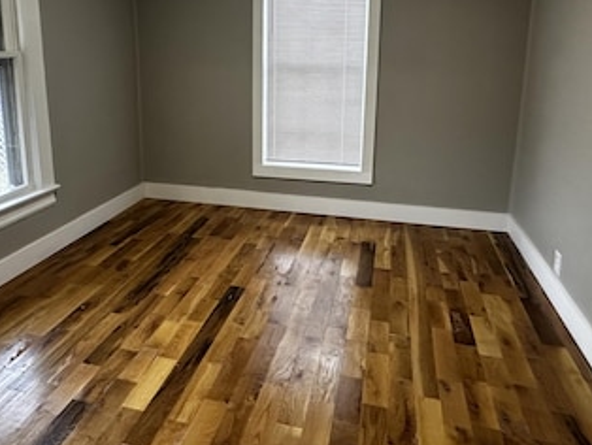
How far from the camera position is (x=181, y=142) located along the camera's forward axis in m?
3.99

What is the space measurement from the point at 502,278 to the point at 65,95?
2.97 m

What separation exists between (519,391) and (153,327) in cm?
161

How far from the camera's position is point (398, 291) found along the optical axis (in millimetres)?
2861

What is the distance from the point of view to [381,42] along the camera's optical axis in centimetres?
338

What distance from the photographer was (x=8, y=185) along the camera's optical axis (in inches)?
107

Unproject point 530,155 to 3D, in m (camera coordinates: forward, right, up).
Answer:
(3.19, 1.50, 0.47)

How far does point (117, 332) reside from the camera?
93.2 inches

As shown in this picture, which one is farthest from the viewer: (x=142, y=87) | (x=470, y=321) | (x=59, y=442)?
(x=142, y=87)

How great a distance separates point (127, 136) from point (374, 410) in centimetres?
283

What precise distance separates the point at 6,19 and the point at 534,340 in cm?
321

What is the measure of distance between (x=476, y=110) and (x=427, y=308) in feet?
5.19

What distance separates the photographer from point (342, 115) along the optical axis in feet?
12.1

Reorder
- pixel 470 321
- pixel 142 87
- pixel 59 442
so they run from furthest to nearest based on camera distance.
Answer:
1. pixel 142 87
2. pixel 470 321
3. pixel 59 442

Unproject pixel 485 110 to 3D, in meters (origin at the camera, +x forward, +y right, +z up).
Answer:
(3.45, 1.35, 0.84)

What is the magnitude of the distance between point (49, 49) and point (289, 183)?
2048 millimetres

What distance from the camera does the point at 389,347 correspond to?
2373 millimetres

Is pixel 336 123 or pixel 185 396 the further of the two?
pixel 336 123

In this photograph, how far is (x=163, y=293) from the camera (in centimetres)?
272

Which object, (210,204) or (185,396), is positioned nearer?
(185,396)

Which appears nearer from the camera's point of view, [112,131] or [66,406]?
[66,406]

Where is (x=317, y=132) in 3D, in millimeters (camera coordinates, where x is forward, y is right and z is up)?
(3802, 165, 751)

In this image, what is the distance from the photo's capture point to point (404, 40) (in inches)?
132
